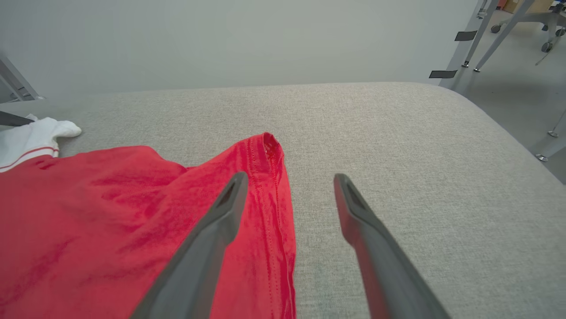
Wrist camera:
The range from the camera to the red cloth near 110,212 is 163 millimetres.
The 3D distance between the surface at 491,206 and the red cloth near 110,212 comes to 322 millimetres.
The depth of the surface at 67,63 is 556 millimetres.
The 3D distance between the surface at 289,113 and the surface at 246,229 comes to 171 millimetres.
Looking at the surface at 246,229 and the surface at 43,80, the camera sits closer to the surface at 246,229.
The segment joining the surface at 67,63 and the surface at 40,223 has a length of 630 millimetres.
The surface at 491,206 sits 189 millimetres from the camera.
